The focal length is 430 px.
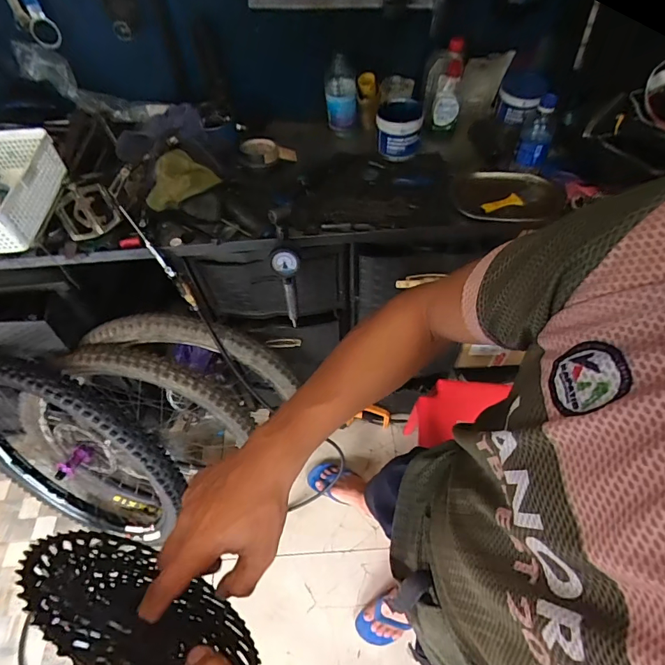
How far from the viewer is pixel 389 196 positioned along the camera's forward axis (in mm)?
890

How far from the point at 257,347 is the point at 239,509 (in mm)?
707

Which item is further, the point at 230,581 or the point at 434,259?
the point at 434,259

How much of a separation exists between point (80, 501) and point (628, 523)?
5.085 feet

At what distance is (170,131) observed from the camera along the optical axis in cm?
95.5

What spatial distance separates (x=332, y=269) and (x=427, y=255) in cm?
20.6

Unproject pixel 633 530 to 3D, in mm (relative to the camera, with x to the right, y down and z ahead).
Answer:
(140, 92, 198)

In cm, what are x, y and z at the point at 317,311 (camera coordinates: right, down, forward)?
(-3.7, -5.3, 106.1)

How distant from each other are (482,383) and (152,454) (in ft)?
2.671

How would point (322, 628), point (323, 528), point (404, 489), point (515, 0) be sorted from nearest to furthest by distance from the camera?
point (404, 489)
point (515, 0)
point (322, 628)
point (323, 528)

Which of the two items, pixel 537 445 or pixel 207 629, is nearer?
pixel 537 445

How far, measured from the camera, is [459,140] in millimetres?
1027

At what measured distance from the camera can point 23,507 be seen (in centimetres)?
140.4

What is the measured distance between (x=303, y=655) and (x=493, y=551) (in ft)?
3.638

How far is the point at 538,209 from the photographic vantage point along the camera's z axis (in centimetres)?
89.6

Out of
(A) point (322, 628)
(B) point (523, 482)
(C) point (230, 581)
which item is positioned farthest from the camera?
(A) point (322, 628)

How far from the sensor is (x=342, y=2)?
86.5cm

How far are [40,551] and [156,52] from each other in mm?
981

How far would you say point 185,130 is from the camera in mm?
950

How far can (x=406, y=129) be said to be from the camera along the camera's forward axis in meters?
0.914

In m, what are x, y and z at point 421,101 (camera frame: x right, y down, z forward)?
(0.201, -0.520, 0.964)

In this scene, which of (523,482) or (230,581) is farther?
(230,581)

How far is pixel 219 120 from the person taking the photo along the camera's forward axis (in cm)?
95.7
